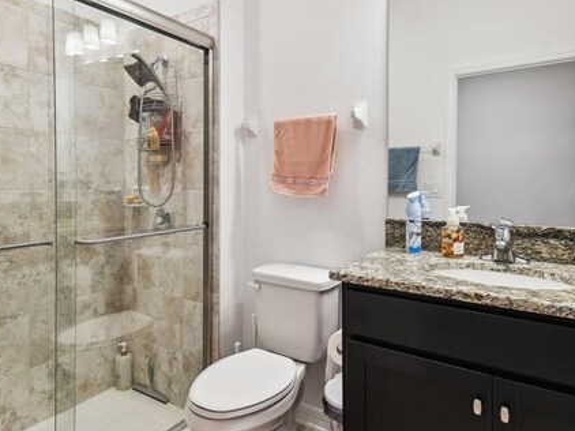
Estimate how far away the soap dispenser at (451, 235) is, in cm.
151.3
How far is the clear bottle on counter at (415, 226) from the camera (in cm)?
159.6
